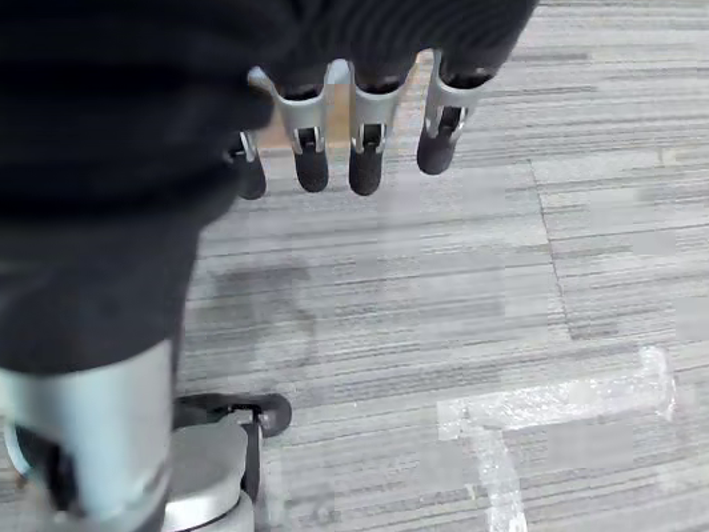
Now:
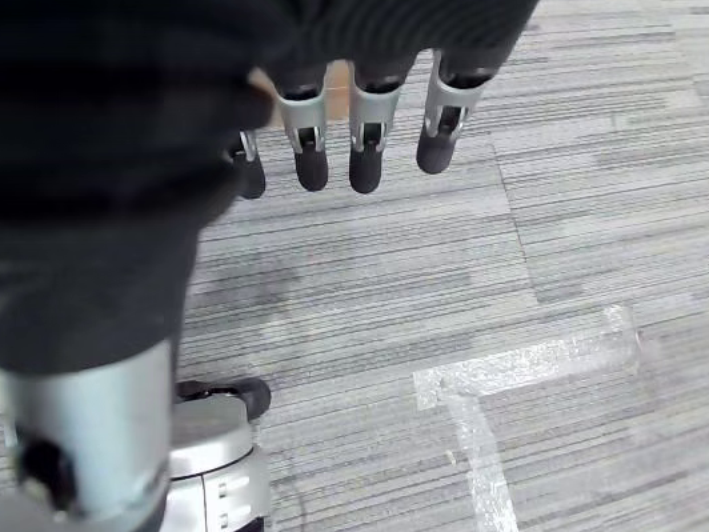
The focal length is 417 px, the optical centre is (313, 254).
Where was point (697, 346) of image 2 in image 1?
out of view
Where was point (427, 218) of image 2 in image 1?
[460, 243]
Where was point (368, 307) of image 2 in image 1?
[395, 330]
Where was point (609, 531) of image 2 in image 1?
out of view
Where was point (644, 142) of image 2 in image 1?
[690, 179]
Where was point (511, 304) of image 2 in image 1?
[542, 338]
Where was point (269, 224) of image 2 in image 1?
[302, 240]
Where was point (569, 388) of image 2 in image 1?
[598, 430]
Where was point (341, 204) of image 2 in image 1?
[375, 224]
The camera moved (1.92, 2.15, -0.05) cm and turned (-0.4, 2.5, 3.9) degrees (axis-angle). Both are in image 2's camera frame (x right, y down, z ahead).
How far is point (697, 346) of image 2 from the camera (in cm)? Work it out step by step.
Same point in image 1: out of view, so can't triangulate
Depth by eye ≈ 63.3 cm
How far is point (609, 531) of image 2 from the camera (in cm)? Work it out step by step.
Same point in image 1: out of view, so can't triangulate
Depth by eye ≈ 55.6 cm
